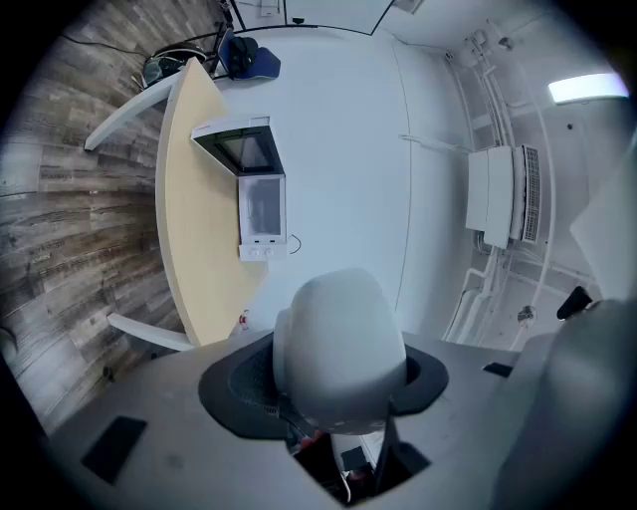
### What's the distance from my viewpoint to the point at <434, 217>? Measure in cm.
The z-distance from the camera to the point at <434, 217> is 135 cm.

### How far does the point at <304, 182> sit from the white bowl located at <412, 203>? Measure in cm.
I can't spot any white bowl.

